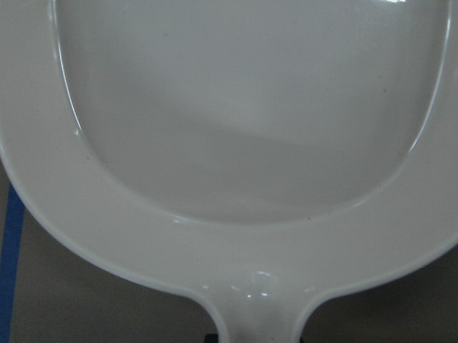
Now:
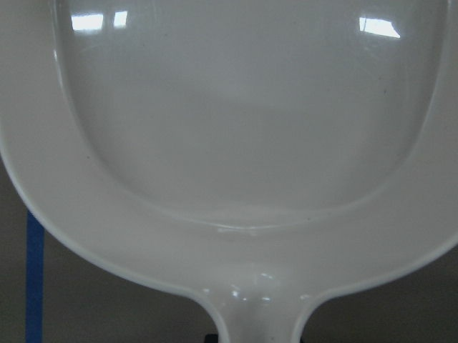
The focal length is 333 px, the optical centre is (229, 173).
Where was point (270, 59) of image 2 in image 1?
out of view
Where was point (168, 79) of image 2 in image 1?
out of view
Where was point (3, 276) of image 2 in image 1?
out of view
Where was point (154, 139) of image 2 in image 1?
out of view
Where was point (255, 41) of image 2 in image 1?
out of view
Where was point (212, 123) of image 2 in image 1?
out of view
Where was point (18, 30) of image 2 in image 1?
out of view
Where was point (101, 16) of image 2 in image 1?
out of view
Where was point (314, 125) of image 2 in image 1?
out of view
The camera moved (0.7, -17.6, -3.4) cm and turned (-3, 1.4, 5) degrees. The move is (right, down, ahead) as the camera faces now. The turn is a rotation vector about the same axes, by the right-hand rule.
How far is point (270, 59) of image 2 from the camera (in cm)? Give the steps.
Same point in image 1: out of view, so can't triangulate
Depth by eye ≈ 18.4 cm
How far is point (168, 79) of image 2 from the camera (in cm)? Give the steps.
Same point in image 1: out of view, so can't triangulate
Depth by eye ≈ 18.6 cm
